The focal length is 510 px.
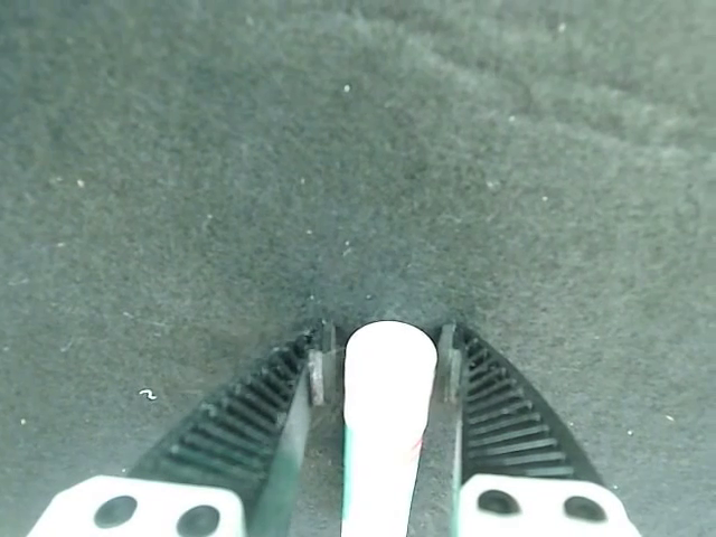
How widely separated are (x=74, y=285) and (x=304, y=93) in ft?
0.277

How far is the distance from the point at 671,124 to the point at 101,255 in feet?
0.431

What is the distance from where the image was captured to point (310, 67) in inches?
3.85

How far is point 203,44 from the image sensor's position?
0.319 ft

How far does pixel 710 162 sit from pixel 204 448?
11.1cm

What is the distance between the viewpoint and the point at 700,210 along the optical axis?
0.107m

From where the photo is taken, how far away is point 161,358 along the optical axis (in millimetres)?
149

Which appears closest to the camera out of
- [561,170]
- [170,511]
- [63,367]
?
[170,511]

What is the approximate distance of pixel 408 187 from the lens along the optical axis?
0.363ft

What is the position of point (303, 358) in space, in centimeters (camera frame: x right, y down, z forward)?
(-1.1, 2.3, 11.8)

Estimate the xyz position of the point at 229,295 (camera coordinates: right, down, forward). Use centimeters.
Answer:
(-3.2, 0.9, 13.3)

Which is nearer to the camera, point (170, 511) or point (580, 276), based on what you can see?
point (170, 511)

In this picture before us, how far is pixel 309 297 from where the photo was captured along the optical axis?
13.1 centimetres

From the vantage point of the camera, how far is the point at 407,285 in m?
0.126

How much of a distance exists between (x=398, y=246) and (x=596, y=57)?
5.4 centimetres

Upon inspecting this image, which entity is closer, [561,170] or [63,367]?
[561,170]

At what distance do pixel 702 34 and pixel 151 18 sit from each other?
0.322 feet

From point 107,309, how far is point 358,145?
0.085 metres

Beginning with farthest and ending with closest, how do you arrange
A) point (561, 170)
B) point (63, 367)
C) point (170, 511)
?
1. point (63, 367)
2. point (561, 170)
3. point (170, 511)

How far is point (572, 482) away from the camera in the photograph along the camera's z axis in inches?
3.12

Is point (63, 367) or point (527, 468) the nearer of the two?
point (527, 468)

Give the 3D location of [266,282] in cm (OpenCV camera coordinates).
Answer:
(-2.2, 0.6, 13.0)

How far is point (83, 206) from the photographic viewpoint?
0.122 m
